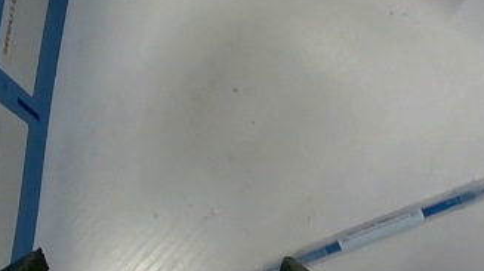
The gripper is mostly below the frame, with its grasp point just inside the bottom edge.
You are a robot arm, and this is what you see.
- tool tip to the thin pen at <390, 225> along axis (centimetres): 11
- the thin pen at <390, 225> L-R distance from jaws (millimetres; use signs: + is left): -120
